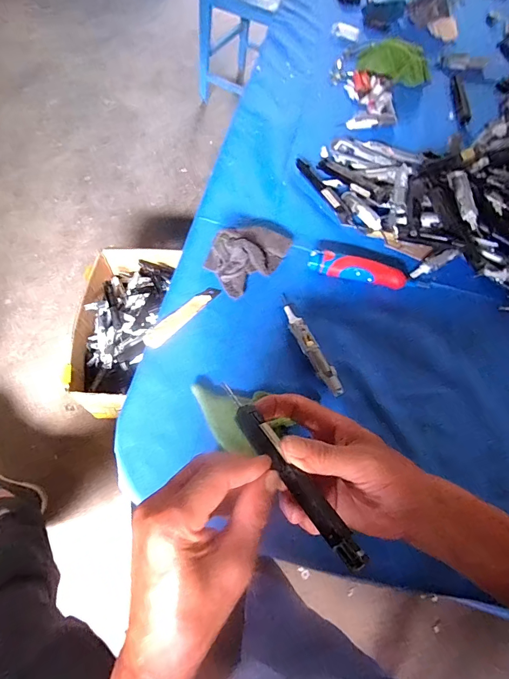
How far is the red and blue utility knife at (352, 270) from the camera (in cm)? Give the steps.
Edges: (310, 260), (408, 279)
True size across the view ≈ 13.3 cm
Size in the image = √((408 − 310)² + (279 − 260)²) = 100 px
Focal length ≈ 380 px
Distance = focal length × true size / size in the image = 380 × 13.3 / 100 = 50.5 cm
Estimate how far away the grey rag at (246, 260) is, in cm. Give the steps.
Edges: (223, 289), (289, 234)
True size across the view ≈ 11.6 cm
Size in the image = √((289 − 223)² + (289 − 234)²) = 86 px
Distance = focal length × true size / size in the image = 380 × 11.6 / 86 = 51.3 cm
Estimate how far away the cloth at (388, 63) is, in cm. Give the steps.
Edges: (359, 53), (429, 79)
True size across the view ≈ 14.5 cm
Size in the image = √((429 − 359)² + (79 − 53)²) = 75 px
Distance = focal length × true size / size in the image = 380 × 14.5 / 75 = 73.5 cm
